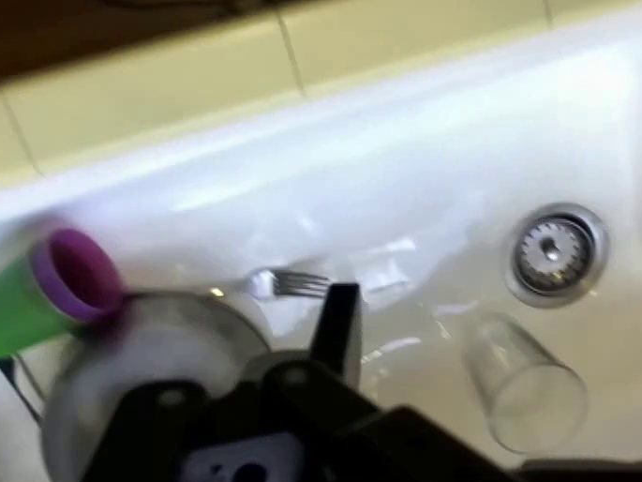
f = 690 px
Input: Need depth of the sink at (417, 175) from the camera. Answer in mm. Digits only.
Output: 632
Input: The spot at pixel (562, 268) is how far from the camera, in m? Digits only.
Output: 0.672
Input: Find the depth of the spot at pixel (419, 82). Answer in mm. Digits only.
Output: 427
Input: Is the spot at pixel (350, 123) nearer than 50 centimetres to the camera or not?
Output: No
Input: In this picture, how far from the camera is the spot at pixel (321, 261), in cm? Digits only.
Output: 65.4
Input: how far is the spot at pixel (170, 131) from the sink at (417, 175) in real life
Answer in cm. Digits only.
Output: 27.8
